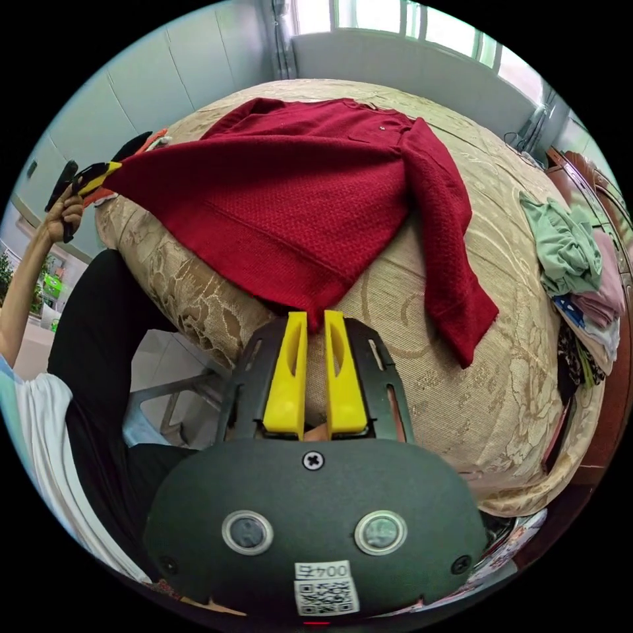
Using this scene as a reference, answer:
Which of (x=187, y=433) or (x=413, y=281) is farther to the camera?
(x=187, y=433)

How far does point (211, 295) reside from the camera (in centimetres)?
19.4

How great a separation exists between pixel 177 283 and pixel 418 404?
327mm

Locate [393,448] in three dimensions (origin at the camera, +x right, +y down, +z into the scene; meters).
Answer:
(0.024, 0.040, 0.047)

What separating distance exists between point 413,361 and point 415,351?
0.011 m

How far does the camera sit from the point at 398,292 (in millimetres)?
189

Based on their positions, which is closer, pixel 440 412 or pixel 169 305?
pixel 440 412

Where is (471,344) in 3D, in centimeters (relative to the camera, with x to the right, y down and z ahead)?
(15.4, 2.3, 14.6)

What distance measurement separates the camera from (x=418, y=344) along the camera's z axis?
6.78 inches

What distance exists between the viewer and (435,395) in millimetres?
156

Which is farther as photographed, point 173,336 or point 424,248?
point 173,336

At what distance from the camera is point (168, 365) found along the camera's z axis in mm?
732

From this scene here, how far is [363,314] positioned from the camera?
186 mm

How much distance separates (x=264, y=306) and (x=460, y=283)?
0.205 meters

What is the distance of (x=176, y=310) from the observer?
215 mm

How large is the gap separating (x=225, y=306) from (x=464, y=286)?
256 millimetres

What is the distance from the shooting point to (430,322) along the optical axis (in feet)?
0.584
